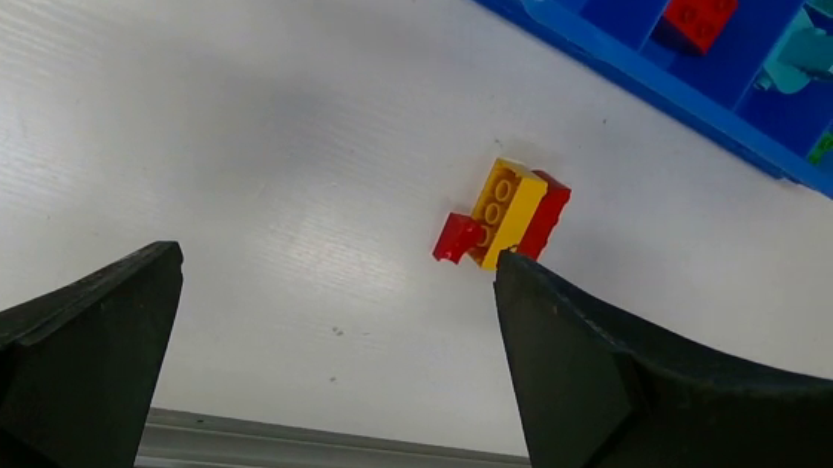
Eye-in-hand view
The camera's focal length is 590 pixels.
Looking at this image, would you say the red brick at (548, 216) sits more than 50 cm from the gripper's fingertips in a direct line? Reply YES or NO.
Answer:
NO
From the metal rail at (330, 458), in which camera directions and by how much does the yellow brick at (505, 207) lie? Left/right, up/down, forward/back please.
Answer:
11.0 cm to the right; 19.1 cm up; 8.6 cm back
